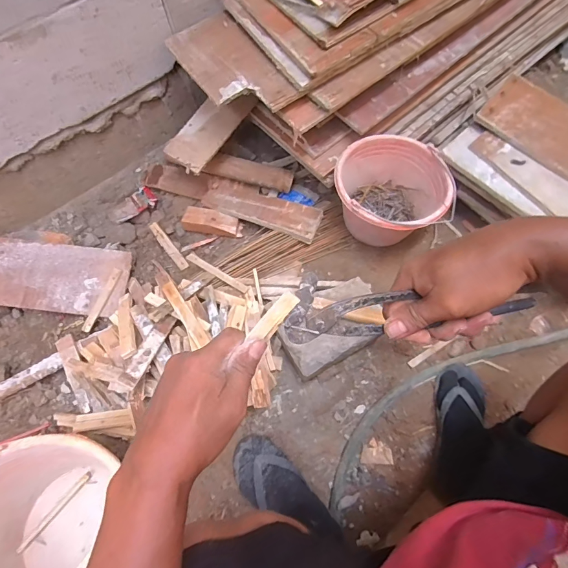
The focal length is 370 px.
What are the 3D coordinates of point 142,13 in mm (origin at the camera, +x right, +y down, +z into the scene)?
(-300, -572, 790)

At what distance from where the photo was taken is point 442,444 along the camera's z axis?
75.8cm

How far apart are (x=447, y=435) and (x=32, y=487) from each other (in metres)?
0.827

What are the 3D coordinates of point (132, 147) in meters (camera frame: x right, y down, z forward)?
(-0.415, -0.376, 1.028)

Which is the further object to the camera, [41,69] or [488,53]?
[488,53]

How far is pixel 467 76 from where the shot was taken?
1.013 metres

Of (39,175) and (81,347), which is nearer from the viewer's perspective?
(81,347)

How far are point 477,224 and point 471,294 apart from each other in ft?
2.603

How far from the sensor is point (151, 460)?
255 millimetres

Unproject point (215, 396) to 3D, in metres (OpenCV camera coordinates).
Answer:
(-0.049, 0.080, 0.268)

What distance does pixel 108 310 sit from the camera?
0.888m

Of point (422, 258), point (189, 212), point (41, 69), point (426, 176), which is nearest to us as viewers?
point (422, 258)

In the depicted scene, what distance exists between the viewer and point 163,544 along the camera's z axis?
0.243m

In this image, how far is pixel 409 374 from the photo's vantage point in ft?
2.763

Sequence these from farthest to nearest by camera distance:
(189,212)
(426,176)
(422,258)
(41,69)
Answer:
(189,212) → (426,176) → (41,69) → (422,258)

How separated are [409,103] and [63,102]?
0.785 metres

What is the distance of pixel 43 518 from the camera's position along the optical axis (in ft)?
2.288

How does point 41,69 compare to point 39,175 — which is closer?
point 41,69

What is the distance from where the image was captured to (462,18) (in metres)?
0.885

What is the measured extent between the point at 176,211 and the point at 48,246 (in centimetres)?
31.8

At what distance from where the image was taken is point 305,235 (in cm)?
90.9

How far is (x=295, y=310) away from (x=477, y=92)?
1.084 meters

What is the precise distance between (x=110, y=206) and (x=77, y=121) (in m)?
0.230
